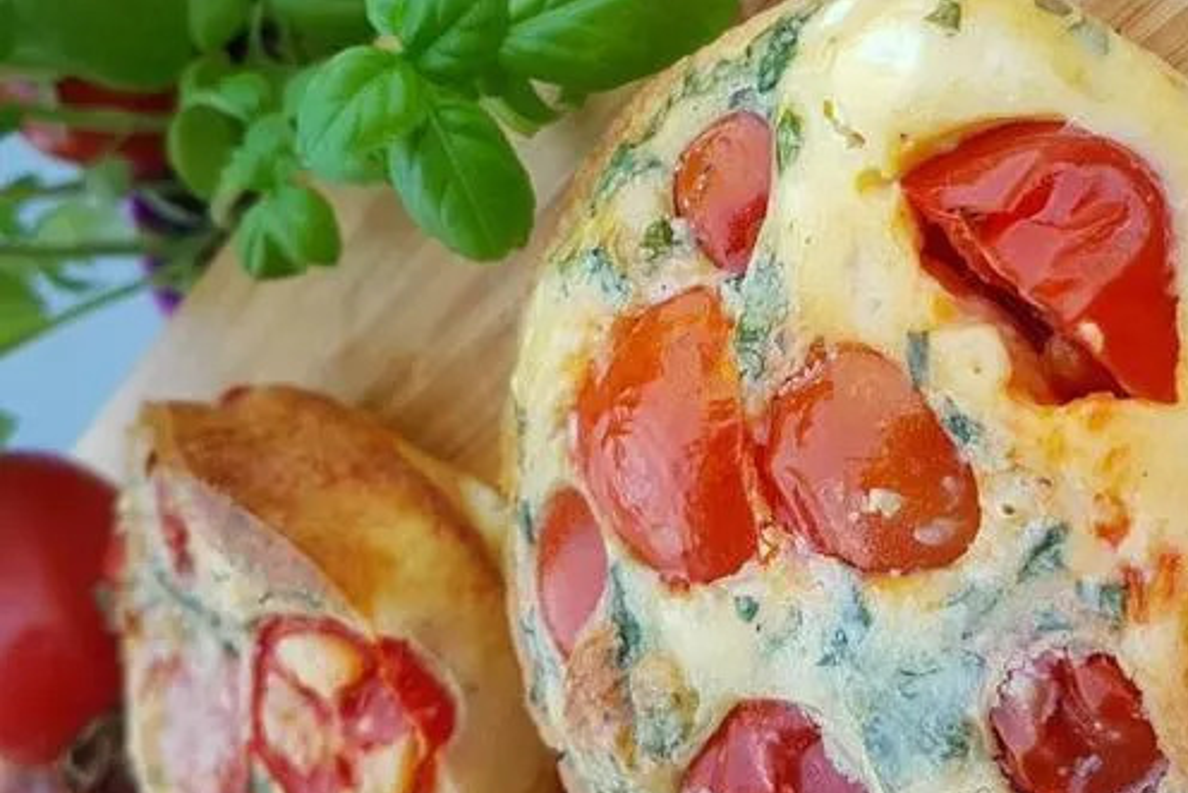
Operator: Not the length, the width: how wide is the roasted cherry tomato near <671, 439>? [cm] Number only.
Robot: 1.6
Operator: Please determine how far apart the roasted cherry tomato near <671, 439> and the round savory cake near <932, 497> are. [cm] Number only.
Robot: 2.9
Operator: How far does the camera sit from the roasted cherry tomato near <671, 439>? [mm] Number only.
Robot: 318
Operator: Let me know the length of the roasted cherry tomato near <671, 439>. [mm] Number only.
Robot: 27
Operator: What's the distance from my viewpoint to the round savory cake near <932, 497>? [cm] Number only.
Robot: 30.3
